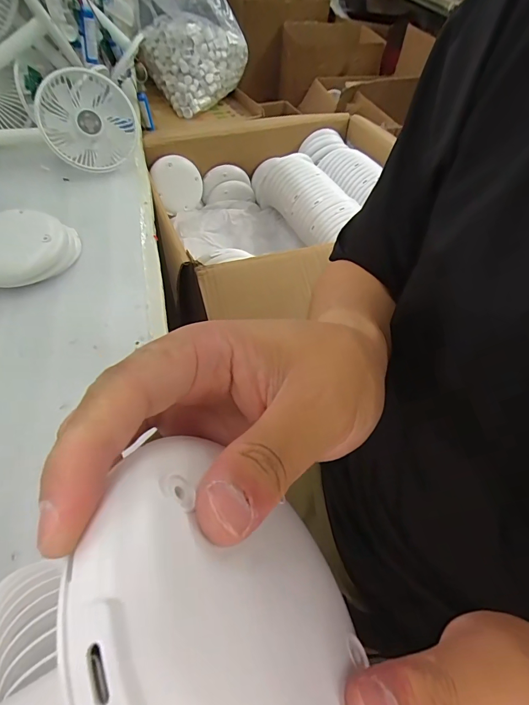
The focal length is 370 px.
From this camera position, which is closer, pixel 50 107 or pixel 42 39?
pixel 50 107

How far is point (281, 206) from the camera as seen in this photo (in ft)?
2.351

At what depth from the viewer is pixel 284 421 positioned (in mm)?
118

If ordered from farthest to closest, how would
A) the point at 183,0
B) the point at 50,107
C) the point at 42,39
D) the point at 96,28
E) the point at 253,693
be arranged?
the point at 183,0 → the point at 96,28 → the point at 42,39 → the point at 50,107 → the point at 253,693

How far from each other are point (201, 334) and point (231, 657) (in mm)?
85

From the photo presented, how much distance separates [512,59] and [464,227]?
7.6 cm

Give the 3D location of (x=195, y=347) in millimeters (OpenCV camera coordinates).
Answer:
(-22, -2, 121)

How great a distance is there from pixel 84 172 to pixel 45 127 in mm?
79

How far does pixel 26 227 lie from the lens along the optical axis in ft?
1.340

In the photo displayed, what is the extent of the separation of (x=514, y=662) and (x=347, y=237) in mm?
316

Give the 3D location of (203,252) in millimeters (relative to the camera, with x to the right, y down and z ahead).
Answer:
(-112, -183, 682)

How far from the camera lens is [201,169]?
77.1 cm

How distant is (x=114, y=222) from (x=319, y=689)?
511mm

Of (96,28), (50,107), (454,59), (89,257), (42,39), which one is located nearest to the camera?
(454,59)

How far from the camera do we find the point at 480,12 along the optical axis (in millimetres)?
196

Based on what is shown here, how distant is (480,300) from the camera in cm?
19.5

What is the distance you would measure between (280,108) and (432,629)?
1772mm

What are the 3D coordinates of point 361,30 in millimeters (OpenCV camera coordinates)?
(471, -1569, 1814)

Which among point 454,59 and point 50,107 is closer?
point 454,59

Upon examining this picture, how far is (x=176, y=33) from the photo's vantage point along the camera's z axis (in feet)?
2.956

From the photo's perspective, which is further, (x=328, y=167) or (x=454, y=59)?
(x=328, y=167)

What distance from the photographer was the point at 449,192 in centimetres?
21.1

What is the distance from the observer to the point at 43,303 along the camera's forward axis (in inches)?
15.11
